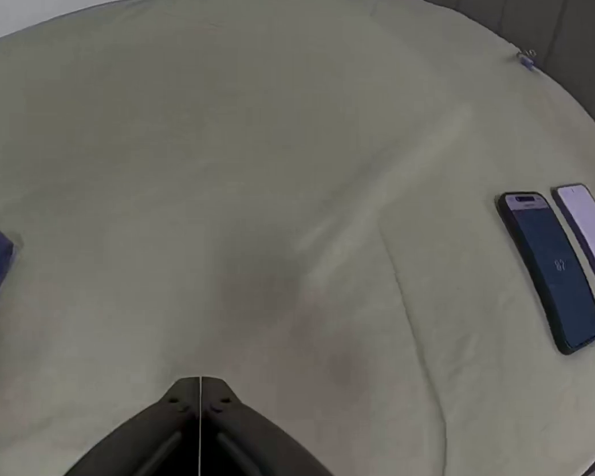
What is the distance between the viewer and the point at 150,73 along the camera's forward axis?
347mm

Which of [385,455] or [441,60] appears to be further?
[441,60]

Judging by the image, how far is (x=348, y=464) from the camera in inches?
5.58

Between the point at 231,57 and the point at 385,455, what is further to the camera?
the point at 231,57

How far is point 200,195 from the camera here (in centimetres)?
23.1

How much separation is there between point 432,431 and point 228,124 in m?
0.286

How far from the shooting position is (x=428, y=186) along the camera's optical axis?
0.881ft

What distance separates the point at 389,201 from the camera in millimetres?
251

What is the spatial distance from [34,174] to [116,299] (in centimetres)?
16.7

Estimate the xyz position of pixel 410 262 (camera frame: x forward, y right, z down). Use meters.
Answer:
(0.221, 0.079, 0.016)

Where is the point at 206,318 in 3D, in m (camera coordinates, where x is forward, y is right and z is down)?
(0.177, -0.051, 0.046)

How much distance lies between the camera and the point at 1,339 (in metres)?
0.139

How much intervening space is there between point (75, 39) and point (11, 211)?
1.633 ft

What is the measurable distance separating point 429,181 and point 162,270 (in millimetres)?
227

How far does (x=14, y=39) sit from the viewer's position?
542 millimetres

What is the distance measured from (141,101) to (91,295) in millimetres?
233

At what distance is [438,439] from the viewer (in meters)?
0.154

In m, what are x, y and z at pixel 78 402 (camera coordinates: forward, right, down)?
(0.133, -0.113, 0.092)

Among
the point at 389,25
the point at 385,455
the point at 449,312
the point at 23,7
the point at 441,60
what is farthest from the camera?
the point at 23,7

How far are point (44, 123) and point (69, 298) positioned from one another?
0.243 m

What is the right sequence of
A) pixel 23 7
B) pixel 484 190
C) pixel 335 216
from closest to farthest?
pixel 335 216 < pixel 484 190 < pixel 23 7

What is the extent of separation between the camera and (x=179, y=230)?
210 mm

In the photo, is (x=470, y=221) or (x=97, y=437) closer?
(x=97, y=437)
